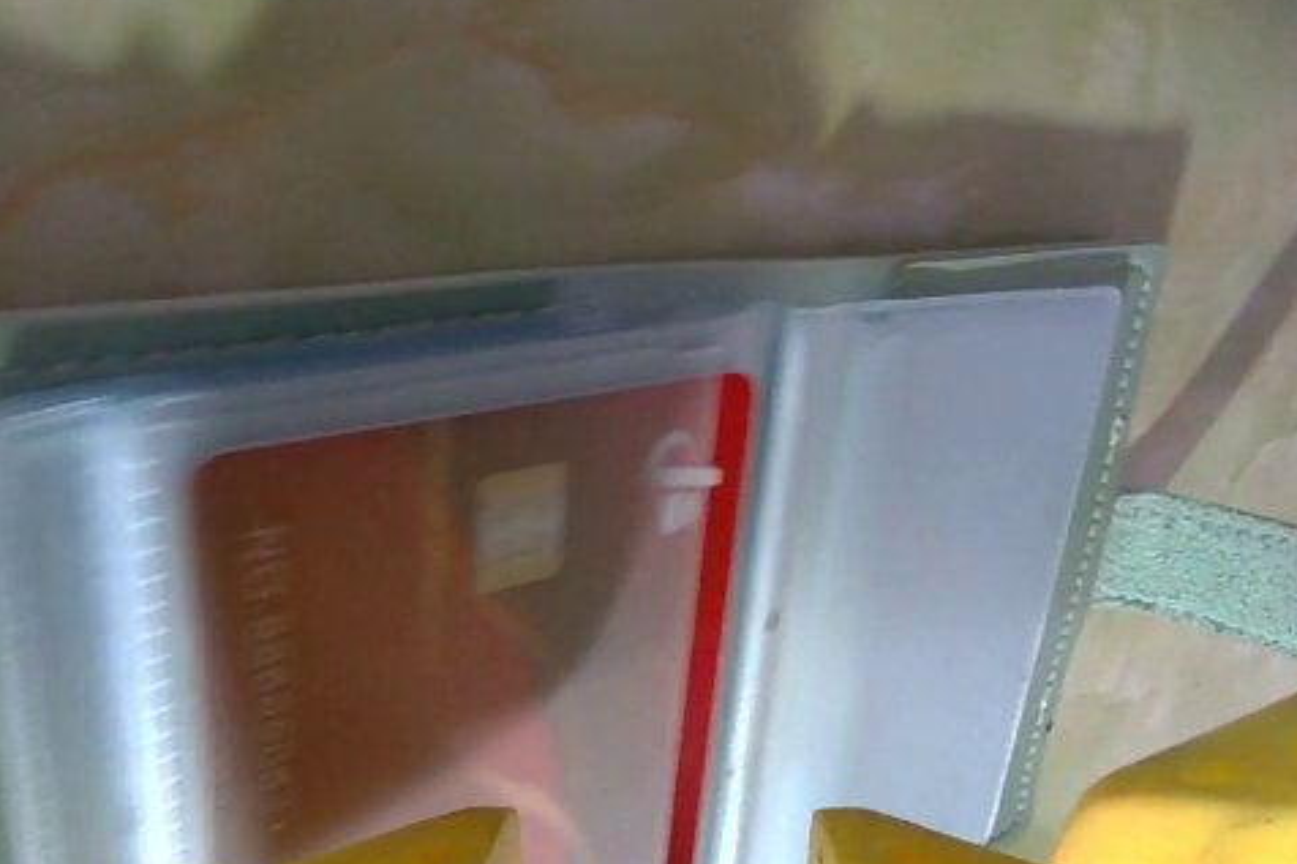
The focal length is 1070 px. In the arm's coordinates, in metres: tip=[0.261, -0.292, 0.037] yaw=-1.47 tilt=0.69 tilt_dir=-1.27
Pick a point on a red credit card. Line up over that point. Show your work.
Red credit card: at (461, 598)
Spot straight below the gripper: (586, 729)
Error right in the picture ≈ -0.013 m
Error up in the picture ≈ 0.019 m
Picture right, in the arm's axes = (cos(yaw), sin(yaw)) = (cos(-1.47), sin(-1.47)) = (0.101, -0.995)
Picture up, in the arm's axes = (-sin(yaw), cos(yaw)) = (0.995, 0.101)
Move = error right × picture right + error up × picture up = -0.013 × (0.101, -0.995) + 0.019 × (0.995, 0.101) = (0.018, 0.015) m
New position = tip + move = (0.261, -0.292) + (0.018, 0.015) = (0.279, -0.277) m
Length of the move = √(0.018² + 0.015²) = 0.023 m
Lined up to begin with (within 0.02 m)? 0.023 ≥ 0.02, so no
